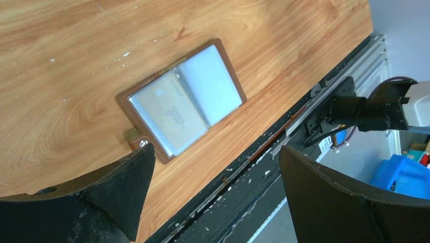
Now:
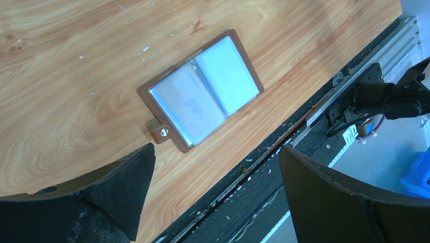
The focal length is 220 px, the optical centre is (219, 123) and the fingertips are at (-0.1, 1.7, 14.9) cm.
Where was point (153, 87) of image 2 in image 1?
[134, 95]
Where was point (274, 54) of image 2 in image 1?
[257, 65]
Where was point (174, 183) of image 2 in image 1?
[152, 195]
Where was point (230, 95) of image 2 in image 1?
[213, 105]
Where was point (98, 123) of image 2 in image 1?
[70, 133]
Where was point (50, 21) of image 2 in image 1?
[16, 18]
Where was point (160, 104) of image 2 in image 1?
[140, 113]
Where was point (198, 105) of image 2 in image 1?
[180, 115]
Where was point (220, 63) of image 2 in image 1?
[205, 72]
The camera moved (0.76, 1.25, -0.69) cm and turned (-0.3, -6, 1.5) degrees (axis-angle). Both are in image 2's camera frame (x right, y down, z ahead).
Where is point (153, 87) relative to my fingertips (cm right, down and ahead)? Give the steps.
Same point in image 1: (134, 95)
Lens distortion: small
Corrected for the turn = (134, 95) rotated by (0.3, 6, -1.5) degrees = (159, 97)
Disparity in y = 97 - 87 = 10 px
Pixels from centre = 97 - 123 = -26 px
Depth = (focal length * move down - pixels from centre * move ahead) / disparity = (220 * 1.25 - (-26) * (-0.69)) / 10 = (275 - 17.94) / 10 = 257.06 / 10 = 25.7 cm
Right of the camera = (x - centre x) * depth / focal length = (153 - 219) * 25.7 / 220 = -7.7 cm
Down from the camera = (y - centre y) * depth / focal length = (87 - 123) * 25.7 / 220 = -4.2 cm
From the fingertips = (right, down, depth) - fingertips = (-7.7, -4.2, 25.7) - (-0.1, 1.7, 14.9) = (-7.6, -5.9, 10.8) cm
Between the fingers? no
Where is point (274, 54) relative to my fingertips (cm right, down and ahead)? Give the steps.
Same point in image 1: (257, 65)
Lens distortion: small
Corrected for the turn = (257, 65) rotated by (0.3, 6, -1.5) degrees = (280, 61)
Disparity in y = 61 - 54 = 7 px, too small to triangulate
Depth by eye ~ 35.6 cm
Right of the camera = (x - centre x) * depth / focal length = (274 - 219) * 35.6 / 220 = 8.9 cm
Down from the camera = (y - centre y) * depth / focal length = (54 - 123) * 35.6 / 220 = -11.2 cm
From the fingertips = (right, down, depth) - fingertips = (8.9, -11.2, 35.6) - (-0.1, 1.7, 14.9) = (9.0, -12.9, 20.7) cm
Between the fingers? no
